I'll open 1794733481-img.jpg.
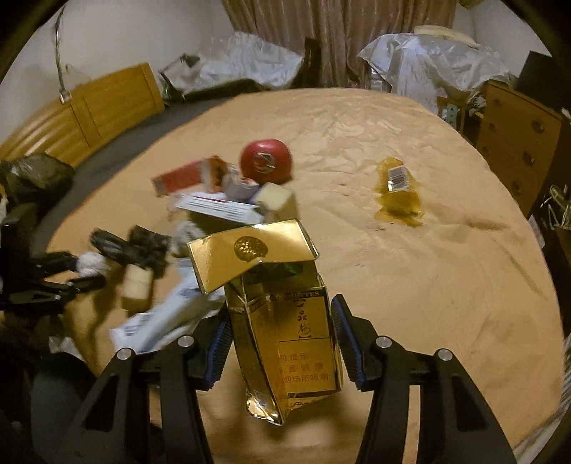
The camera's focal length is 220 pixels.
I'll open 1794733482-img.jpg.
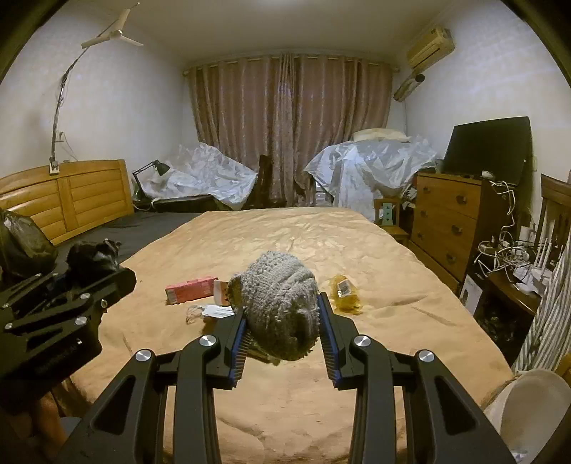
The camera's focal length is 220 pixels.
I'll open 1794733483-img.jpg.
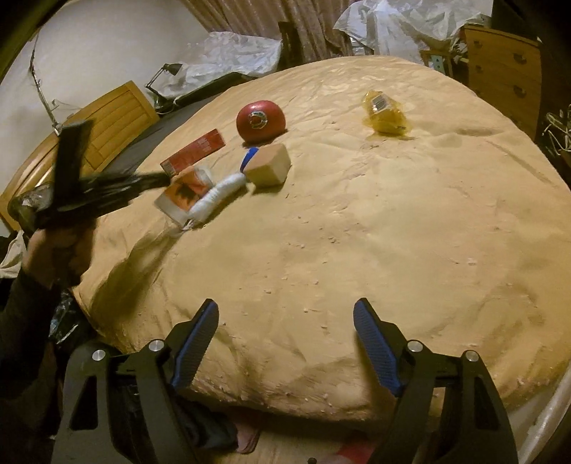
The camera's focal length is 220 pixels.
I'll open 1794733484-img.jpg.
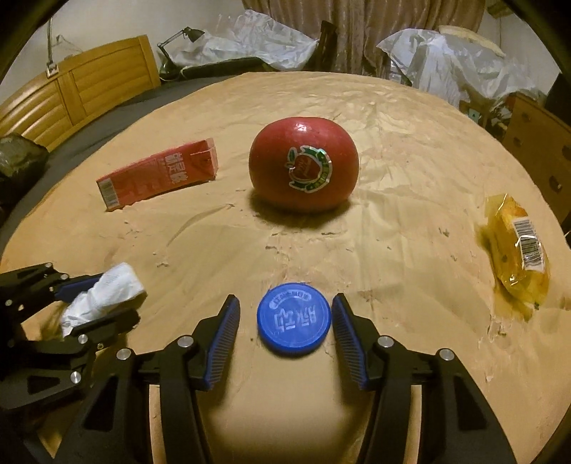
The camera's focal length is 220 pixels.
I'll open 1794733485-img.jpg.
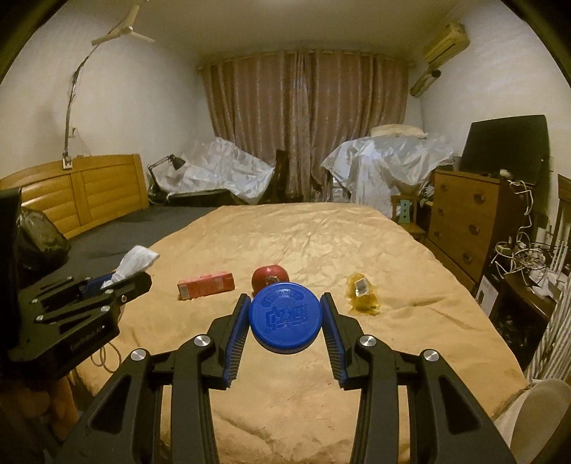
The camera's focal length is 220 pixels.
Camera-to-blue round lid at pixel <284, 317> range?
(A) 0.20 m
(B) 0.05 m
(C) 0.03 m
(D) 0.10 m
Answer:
D
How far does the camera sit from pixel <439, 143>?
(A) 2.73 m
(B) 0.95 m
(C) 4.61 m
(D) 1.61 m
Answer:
D
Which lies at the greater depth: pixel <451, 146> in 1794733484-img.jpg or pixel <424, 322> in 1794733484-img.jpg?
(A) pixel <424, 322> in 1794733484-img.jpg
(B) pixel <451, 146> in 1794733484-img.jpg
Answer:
B
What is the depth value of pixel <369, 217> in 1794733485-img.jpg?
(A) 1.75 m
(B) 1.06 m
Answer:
B
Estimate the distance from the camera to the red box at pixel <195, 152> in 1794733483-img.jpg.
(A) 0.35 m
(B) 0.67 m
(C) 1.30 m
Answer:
A
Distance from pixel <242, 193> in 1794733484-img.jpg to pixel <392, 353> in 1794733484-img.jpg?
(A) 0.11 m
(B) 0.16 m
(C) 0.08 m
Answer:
B
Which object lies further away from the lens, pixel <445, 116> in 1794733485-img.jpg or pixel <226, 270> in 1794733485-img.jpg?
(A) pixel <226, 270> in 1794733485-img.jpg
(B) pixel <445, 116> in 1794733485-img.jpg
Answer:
B
